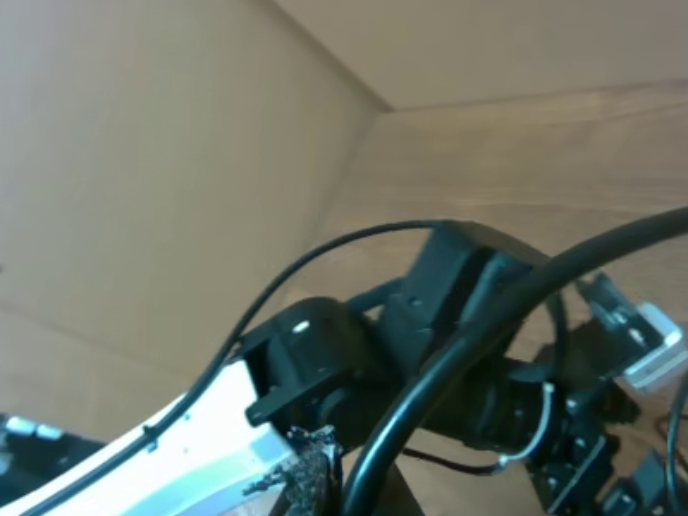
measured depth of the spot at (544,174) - 70 centimeters.
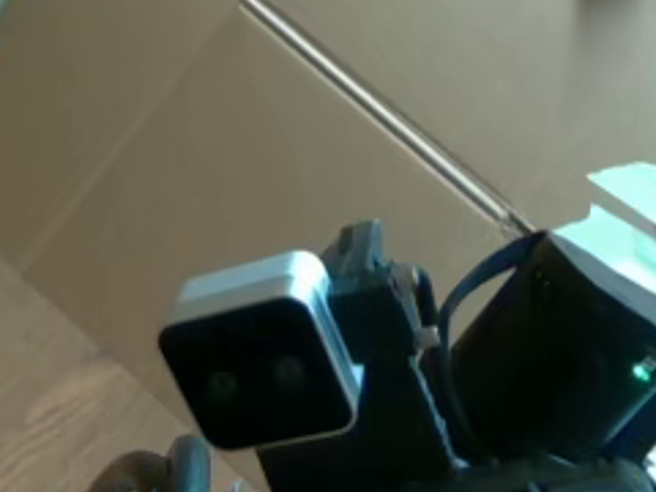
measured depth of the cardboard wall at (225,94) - 100 centimeters.
